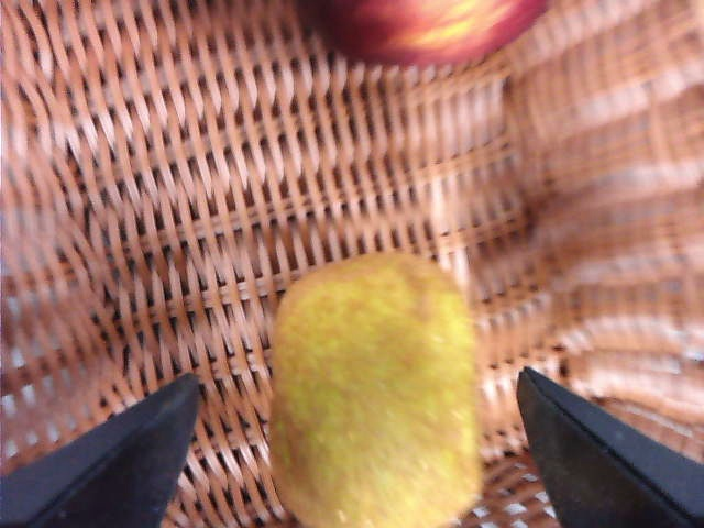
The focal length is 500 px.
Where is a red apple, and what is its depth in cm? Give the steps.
Location: (424, 22)
Opposite edges: (321, 33), (520, 33)
Apparent size = 520 - 321 = 199 px
Actual size ≈ 4.7 cm
Depth = focal length * actual size / apparent size = 500 * 4.7 / 199 = 11.8 cm
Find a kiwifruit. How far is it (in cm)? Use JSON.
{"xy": [374, 385], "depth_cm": 10.5}
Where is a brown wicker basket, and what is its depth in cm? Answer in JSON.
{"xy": [165, 165], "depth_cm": 14.6}
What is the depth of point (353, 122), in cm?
15.1
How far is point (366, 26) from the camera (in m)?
0.11
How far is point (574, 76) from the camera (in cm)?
13.2
